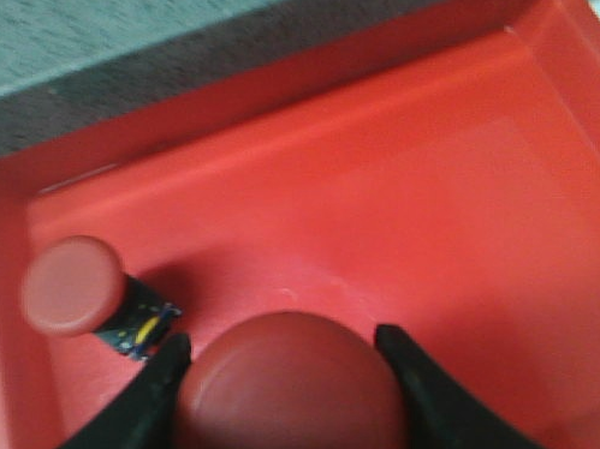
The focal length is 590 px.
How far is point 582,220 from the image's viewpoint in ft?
0.922

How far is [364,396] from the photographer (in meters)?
0.087

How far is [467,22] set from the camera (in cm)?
30.3

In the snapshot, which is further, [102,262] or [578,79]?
[578,79]

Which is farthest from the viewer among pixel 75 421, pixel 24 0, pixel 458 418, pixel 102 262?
pixel 75 421

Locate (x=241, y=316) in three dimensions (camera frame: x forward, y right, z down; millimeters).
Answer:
(276, -28, 43)

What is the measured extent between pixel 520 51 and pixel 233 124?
0.155m

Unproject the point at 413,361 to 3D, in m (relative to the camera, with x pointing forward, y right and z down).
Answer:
(0.099, 0.019, 0.023)

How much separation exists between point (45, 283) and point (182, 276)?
0.081 metres

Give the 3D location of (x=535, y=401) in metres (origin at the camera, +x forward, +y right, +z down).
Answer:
(0.255, 0.098, 0.074)

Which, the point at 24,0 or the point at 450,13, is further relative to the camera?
the point at 450,13

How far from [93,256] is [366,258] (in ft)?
0.417

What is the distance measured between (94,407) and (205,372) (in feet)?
0.665

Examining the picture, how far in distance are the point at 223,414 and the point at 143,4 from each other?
0.195m

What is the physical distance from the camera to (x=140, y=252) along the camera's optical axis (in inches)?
11.47

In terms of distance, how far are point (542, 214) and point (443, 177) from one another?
0.048 metres

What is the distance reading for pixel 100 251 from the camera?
8.43 inches

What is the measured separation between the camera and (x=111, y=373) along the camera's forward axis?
271 millimetres

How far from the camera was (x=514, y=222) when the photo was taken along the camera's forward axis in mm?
283

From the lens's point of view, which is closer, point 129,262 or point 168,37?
point 168,37

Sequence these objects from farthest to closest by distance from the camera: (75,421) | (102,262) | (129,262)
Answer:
(129,262), (75,421), (102,262)

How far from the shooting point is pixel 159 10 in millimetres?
232

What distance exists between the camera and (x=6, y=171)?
0.278 meters
